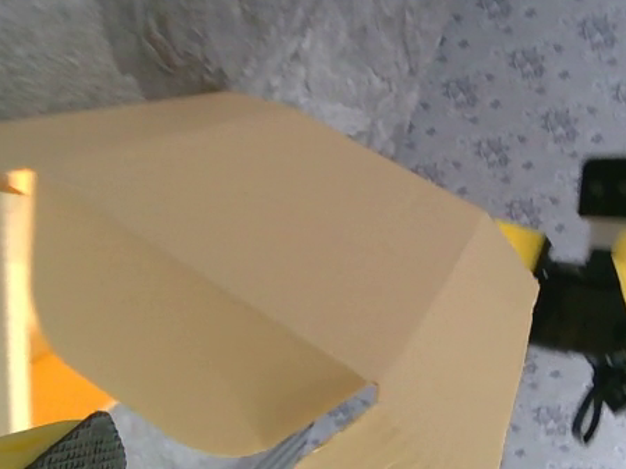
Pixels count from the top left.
How much farther away does the spot at pixel 544,166 sit than the spot at pixel 137,113? (in centimeters) Roughly is fine.
Answer:
Depth difference is 43 cm.
Camera distance of the paper box at 240,260? (in centimeters) Roughly is fine.
Answer:
Estimated at 14 cm.
Estimate the extra distance from the camera to the spot at pixel 459,290 compared with the spot at pixel 490,465. (in centimeters) Roughly is fine.
Answer:
It's 4 cm farther away.
Which of the spot at pixel 437,64 and the spot at pixel 310,123 is at the front, depth-wise?
Answer:
I'd say the spot at pixel 310,123.
Along the viewing direction, how far away is the spot at pixel 63,313? (in centimeters) Roughly is fine.
Answer:
Estimated at 14 cm.
Determine the distance from the spot at pixel 63,313 to the paper box at 240,260. (in centimeters) Roughly is fine.
Answer:
Estimated: 5 cm.
